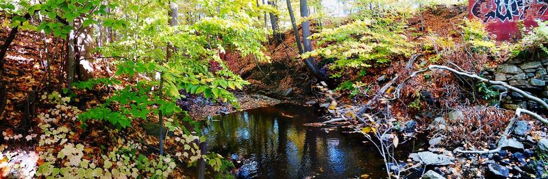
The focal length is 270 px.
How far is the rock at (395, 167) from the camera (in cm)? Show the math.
Edges: (387, 165), (407, 165)
True span ≈ 38.1 cm
Apparent span = 407 - 387 = 20 px
Distance from the camera = focal length · true span / apparent span = 270 · 38.1 / 20 = 514.4 cm
